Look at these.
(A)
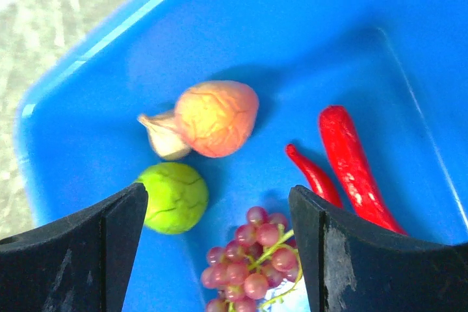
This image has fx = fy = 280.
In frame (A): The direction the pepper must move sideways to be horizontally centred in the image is left.
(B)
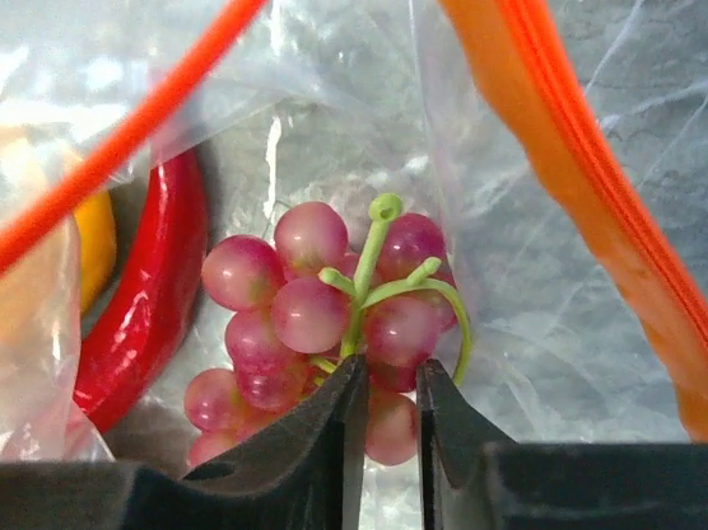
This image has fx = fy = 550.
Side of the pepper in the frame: left.
